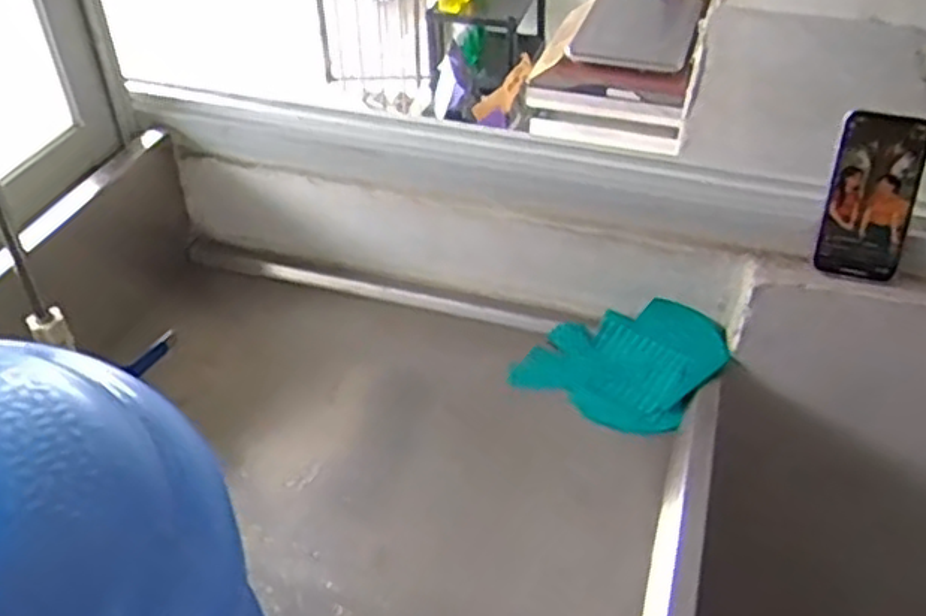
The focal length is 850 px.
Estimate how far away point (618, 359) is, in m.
0.801
